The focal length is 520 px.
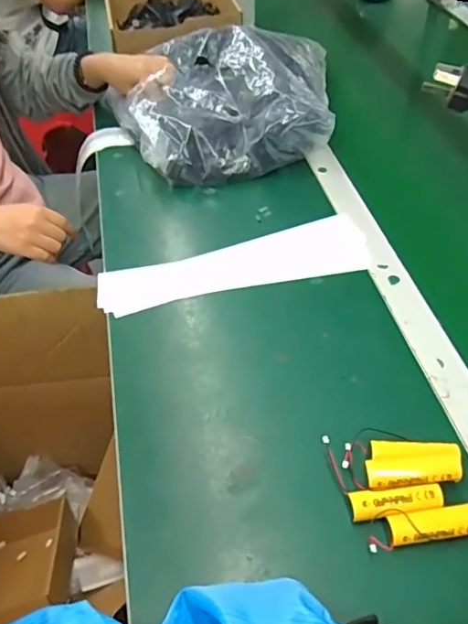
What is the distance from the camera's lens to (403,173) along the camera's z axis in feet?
2.39

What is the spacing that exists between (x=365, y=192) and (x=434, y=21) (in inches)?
27.20

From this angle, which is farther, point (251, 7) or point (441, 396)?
point (251, 7)

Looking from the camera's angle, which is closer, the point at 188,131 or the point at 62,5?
the point at 188,131

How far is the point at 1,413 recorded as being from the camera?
1054mm

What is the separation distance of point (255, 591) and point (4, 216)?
1.731ft

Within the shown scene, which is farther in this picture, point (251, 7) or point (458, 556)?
point (251, 7)

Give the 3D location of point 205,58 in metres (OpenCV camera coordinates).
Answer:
(-0.043, -0.379, 0.774)

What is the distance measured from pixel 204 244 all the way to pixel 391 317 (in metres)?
0.27

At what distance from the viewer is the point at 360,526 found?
412mm

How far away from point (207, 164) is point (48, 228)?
226 millimetres

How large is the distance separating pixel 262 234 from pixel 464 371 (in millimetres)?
292

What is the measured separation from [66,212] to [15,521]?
0.61 m

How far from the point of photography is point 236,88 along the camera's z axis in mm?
739

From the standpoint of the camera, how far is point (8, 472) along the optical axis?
1.08 meters

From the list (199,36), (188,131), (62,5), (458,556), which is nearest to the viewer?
(458,556)

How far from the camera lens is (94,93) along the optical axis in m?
0.86

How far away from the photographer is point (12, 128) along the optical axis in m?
0.91

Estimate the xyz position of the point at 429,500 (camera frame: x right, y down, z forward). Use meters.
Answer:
(0.152, 0.147, 0.404)

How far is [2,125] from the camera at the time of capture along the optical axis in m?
0.90

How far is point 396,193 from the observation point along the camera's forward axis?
70.1 centimetres

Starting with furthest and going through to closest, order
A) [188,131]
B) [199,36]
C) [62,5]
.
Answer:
[62,5] > [199,36] > [188,131]

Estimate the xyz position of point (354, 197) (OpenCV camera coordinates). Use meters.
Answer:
(0.159, -0.151, 0.684)
